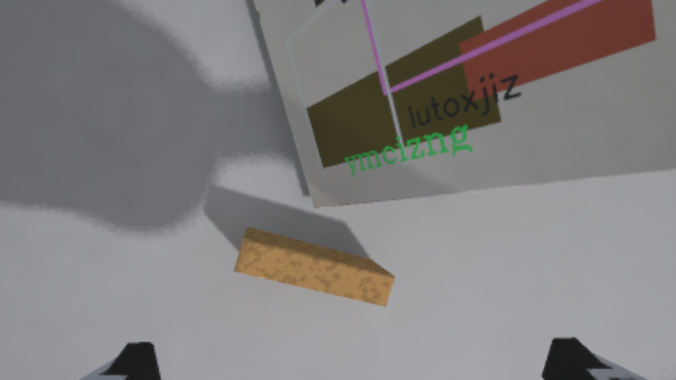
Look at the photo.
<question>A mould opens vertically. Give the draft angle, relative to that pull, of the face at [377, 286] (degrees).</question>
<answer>~90 deg.</answer>
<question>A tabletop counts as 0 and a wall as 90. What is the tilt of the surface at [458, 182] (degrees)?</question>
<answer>~62 deg.</answer>
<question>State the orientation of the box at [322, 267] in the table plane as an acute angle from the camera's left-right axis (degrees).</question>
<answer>~17 deg.</answer>
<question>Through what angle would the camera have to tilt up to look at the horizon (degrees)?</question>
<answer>~77 deg.</answer>
